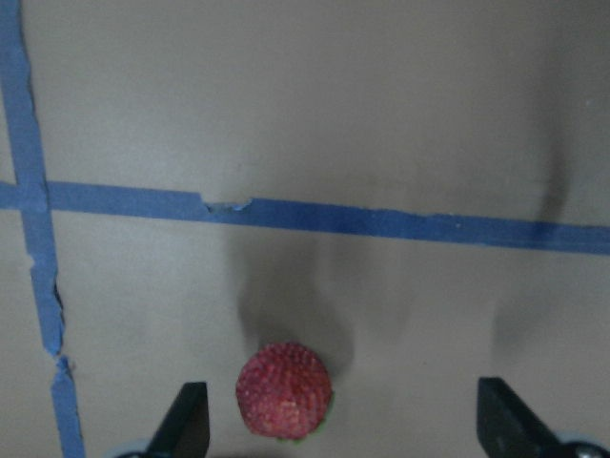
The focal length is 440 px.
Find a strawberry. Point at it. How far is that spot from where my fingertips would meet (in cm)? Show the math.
Where the fingertips would meet: at (340, 389), depth ≈ 16.0 cm
Strawberry: at (282, 390), depth ≈ 13.4 cm
Ahead = object depth − fingertip depth = 13.4 − 16.0 = -2.6 cm
Right of the fingertips ≈ -1.9 cm
Down from the fingertips ≈ -0.9 cm
Straight-line distance = √(ahead² + right² + down²) = √((-2.6)² + (-1.9)² + (-0.9)²) = 3.3 cm
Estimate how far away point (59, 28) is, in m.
0.123
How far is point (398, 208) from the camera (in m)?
0.141
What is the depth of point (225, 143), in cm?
13.4
